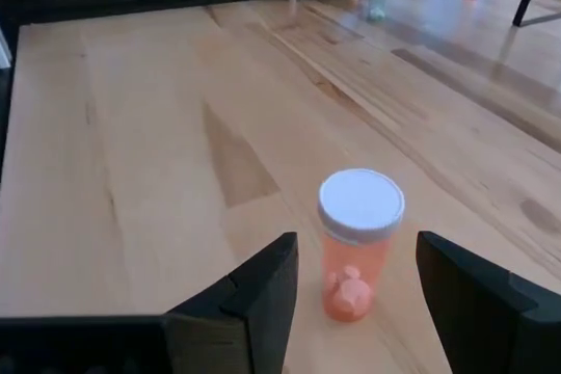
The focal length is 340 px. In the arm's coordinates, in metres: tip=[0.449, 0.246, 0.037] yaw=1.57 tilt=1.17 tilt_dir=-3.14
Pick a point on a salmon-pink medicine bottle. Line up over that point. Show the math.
Salmon-pink medicine bottle: pixel (359, 244)
Where the gripper would land: (362, 243)
Gap right in the picture: about -0.002 m
Gap up in the picture: about -0.007 m
Picture right, in the arm's axes = (cos(yaw), sin(yaw)) = (cos(1.57), sin(1.57)) = (0.001, 1.000)
Picture up, in the arm's axes = (-sin(yaw), cos(yaw)) = (-1.000, 0.001)
Move = gap right * picture right + gap up * picture up = -0.002 * (0.001, 1.000) + (-0.007) * (-1.000, 0.001) = (0.007, -0.002) m
Goal = tip + move = (0.449, 0.246) + (0.007, -0.002) = (0.456, 0.244) m
Length of the move = sqrt(0.007^2 + (-0.002)^2) = 0.007 m
Lined up to begin with (within 0.02 m)? 0.007 < 0.02, so yes
